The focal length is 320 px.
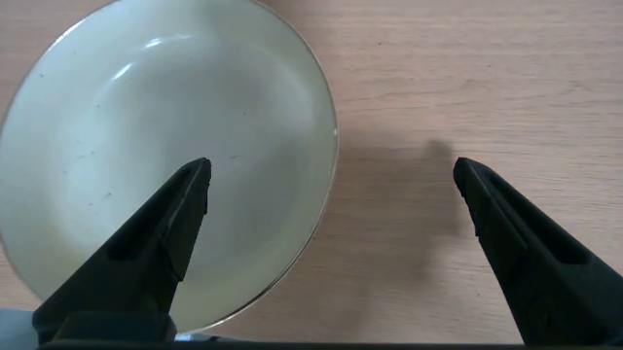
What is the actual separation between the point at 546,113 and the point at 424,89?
0.175 feet

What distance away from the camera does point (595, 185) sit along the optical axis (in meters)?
0.14

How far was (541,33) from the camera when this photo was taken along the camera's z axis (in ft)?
0.47

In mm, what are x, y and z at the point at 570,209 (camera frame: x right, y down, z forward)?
(112, 15, 135)

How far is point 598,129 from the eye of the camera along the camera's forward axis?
0.14 metres

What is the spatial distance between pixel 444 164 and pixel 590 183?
6.1 centimetres

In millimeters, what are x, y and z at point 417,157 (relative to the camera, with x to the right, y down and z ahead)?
(49, -8, 146)

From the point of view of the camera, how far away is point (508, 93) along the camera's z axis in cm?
14.3

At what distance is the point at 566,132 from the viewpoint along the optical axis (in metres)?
0.14

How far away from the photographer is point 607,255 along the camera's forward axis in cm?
13.1

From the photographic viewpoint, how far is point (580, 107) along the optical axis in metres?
0.14

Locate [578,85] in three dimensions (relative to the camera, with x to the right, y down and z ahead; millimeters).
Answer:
(118, -39, 138)

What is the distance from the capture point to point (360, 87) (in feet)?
0.50

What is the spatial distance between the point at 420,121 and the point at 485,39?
4.9 cm

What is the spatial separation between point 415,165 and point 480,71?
53mm

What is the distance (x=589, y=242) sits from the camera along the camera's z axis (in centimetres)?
13.3

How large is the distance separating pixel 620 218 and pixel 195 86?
203 mm

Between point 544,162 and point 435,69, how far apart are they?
63mm
